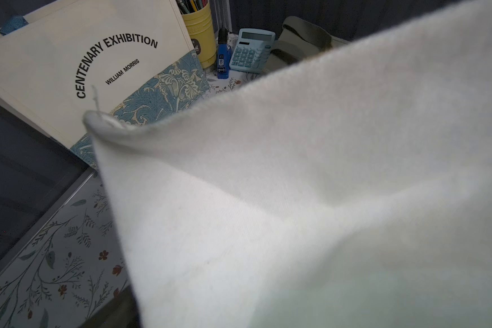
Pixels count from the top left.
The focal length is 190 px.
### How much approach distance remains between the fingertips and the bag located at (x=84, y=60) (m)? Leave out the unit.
0.317

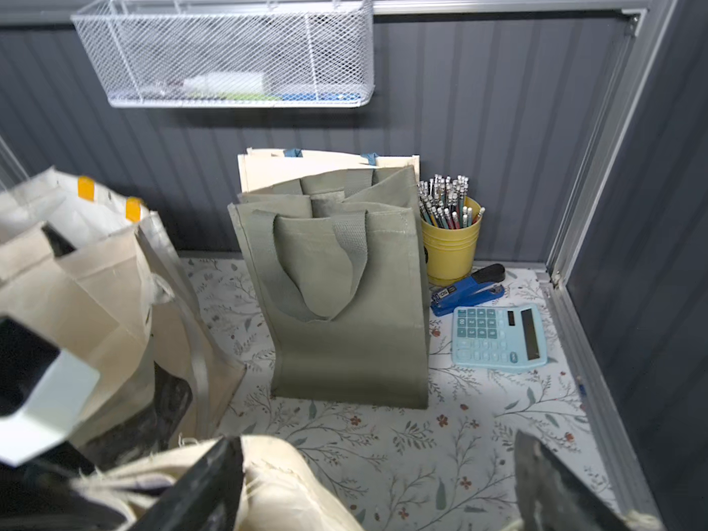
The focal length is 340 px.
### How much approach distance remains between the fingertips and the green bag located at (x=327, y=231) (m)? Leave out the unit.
0.302

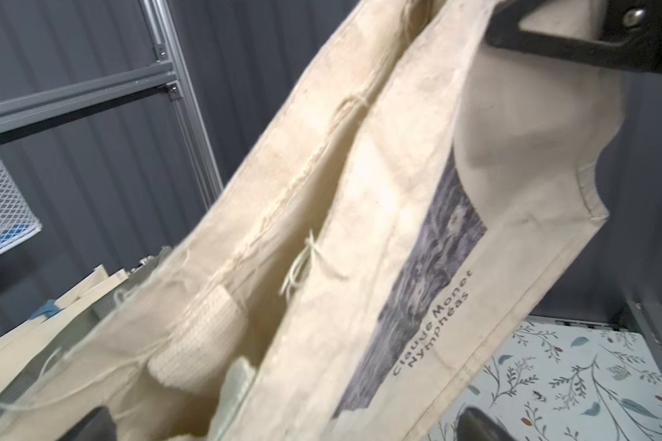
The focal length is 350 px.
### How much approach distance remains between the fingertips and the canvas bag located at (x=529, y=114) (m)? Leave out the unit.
0.146

